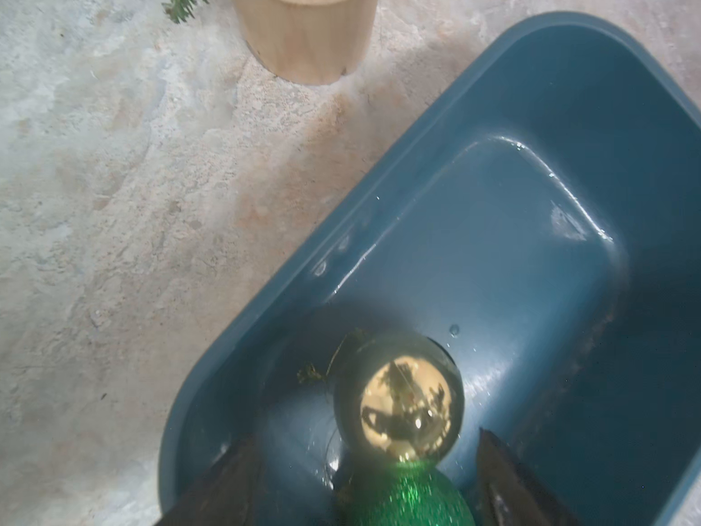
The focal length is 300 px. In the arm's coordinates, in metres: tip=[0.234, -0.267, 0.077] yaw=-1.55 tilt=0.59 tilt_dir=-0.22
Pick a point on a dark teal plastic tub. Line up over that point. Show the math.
Dark teal plastic tub: at (653, 125)
Going straight down, the gripper lands at: (361, 408)
Offset right in the image ~ 0.139 m
Offset up in the image ~ 0.118 m
Image right, in the arm's axes = (cos(yaw), sin(yaw)) = (cos(-1.55), sin(-1.55)) = (0.021, -1.000)
Image up, in the arm's axes = (-sin(yaw), cos(yaw)) = (1.000, 0.021)
Move = offset right * image right + offset up * image up = 0.139 * (0.021, -1.000) + 0.118 * (1.000, 0.021) = (0.121, -0.137) m
New position = tip + move = (0.234, -0.267) + (0.121, -0.137) = (0.355, -0.404) m
Distance to move = sqrt(0.121**2 + (-0.137)**2) = 0.183 m
Lined up already (within 0.02 m)? 0.183 >= 0.02, so no
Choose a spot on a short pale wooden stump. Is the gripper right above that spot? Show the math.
Short pale wooden stump: at (306, 31)
Going straight down, the gripper lands at: (361, 408)
Offset right in the image ~ -0.024 m
Offset up in the image ~ 0.153 m
Image right, in the arm's axes = (cos(yaw), sin(yaw)) = (cos(-1.55), sin(-1.55)) = (0.021, -1.000)
Image up, in the arm's axes = (-sin(yaw), cos(yaw)) = (1.000, 0.021)
Move = offset right * image right + offset up * image up = -0.024 * (0.021, -1.000) + 0.153 * (1.000, 0.021) = (0.152, 0.027) m
New position = tip + move = (0.234, -0.267) + (0.152, 0.027) = (0.386, -0.240) m
Distance to move = sqrt(0.152**2 + 0.027**2) = 0.154 m
Lined up (within 0.02 m)? 0.154 >= 0.02, so no
